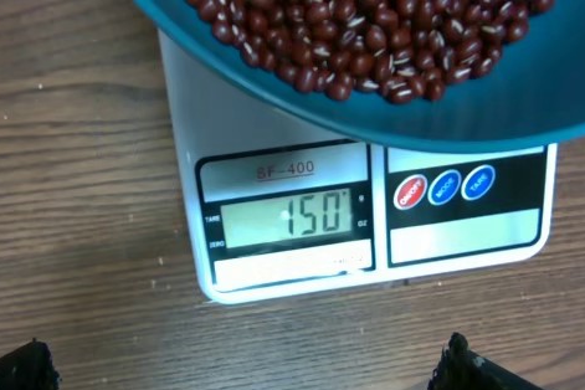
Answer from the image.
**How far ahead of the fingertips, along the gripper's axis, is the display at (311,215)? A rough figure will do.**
8 cm

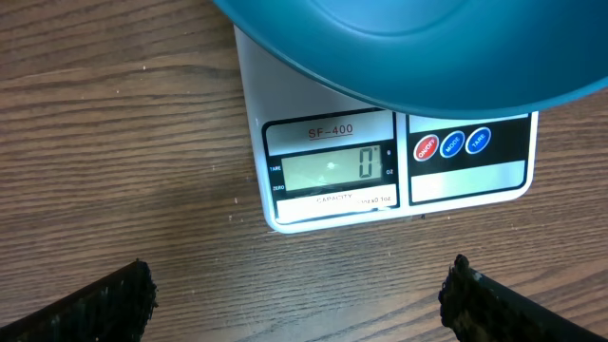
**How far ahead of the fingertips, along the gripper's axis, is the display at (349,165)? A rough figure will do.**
8 cm

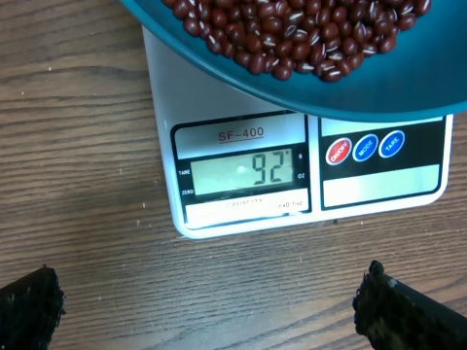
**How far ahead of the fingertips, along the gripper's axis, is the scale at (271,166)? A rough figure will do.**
8 cm

